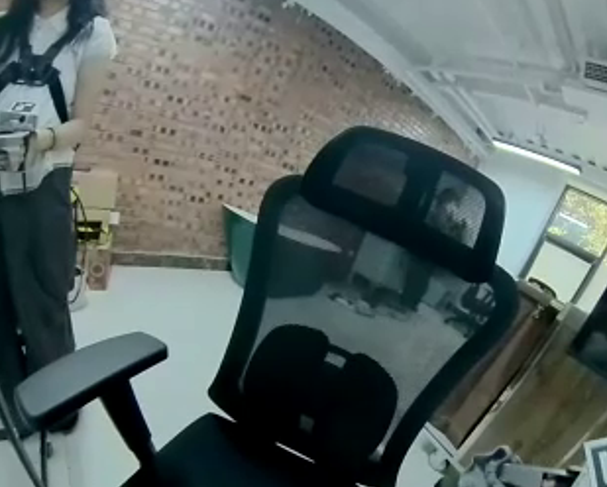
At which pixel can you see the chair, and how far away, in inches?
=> (334, 374), 21.3in
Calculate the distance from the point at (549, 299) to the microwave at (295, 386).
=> The camera can't see the microwave from here.
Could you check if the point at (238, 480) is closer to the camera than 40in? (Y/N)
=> Y
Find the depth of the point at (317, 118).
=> approximately 108.6in
